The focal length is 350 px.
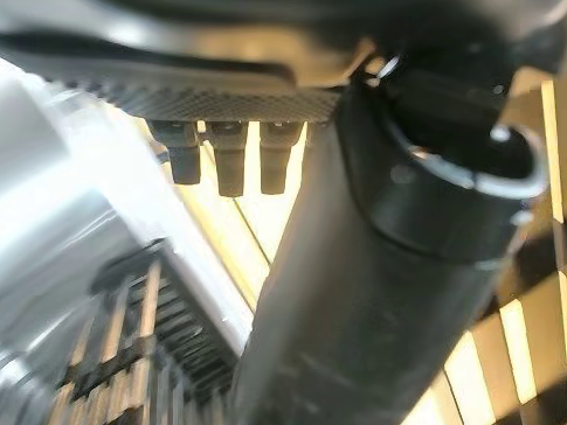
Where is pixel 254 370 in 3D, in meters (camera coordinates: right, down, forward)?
(-0.006, 0.035, 0.077)

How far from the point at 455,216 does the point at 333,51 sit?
0.031m

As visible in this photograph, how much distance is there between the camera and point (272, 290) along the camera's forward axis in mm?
72

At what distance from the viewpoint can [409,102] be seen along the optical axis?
0.053 m

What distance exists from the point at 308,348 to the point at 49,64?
6.7 cm

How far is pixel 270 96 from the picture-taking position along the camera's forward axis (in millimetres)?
70

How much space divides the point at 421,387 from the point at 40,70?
8.9 centimetres

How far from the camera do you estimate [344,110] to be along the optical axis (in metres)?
0.057

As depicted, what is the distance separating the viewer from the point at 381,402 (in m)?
0.066

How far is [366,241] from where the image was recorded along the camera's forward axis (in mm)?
53

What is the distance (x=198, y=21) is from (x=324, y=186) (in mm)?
31

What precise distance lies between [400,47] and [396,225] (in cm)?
2.7

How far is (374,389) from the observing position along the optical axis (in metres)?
0.065

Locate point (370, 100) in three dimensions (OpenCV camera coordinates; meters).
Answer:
(0.013, -0.017, 0.054)

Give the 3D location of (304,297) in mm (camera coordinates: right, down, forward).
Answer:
(4, 15, 64)

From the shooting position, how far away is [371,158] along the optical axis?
52 mm

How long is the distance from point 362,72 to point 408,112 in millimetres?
12

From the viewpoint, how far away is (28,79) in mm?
270
